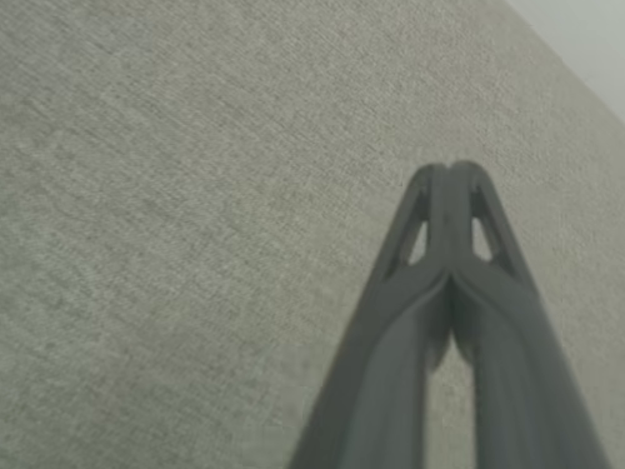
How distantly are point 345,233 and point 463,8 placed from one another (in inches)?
8.07

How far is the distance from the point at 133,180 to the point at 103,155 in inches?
0.41

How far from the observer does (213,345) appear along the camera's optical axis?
0.626ft

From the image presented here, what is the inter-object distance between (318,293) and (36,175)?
0.087 m

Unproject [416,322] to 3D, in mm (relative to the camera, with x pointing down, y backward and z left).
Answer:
(10, -75, -12)

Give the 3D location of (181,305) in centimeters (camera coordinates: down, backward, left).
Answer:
(1.8, -18.9, 3.4)

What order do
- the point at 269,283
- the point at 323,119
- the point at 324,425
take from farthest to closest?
the point at 323,119
the point at 269,283
the point at 324,425

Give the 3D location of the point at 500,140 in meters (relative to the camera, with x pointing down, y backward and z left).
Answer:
(-0.048, -0.308, -0.096)

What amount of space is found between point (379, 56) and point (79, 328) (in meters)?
0.170

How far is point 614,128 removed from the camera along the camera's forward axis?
1.402 ft

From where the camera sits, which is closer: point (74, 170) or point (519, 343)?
point (519, 343)

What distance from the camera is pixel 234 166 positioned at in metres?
0.214

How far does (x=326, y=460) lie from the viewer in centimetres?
6.3

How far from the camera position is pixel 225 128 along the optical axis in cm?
21.7

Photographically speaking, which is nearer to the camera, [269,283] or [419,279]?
[419,279]

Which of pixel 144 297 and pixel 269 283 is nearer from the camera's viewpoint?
pixel 144 297

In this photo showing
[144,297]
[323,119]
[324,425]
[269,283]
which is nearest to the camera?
[324,425]

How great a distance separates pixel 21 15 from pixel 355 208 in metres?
0.119

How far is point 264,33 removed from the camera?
0.244 meters

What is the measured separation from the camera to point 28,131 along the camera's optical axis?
7.14 inches

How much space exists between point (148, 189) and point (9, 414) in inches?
2.54

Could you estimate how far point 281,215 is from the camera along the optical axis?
0.711 feet

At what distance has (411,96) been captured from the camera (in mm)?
282
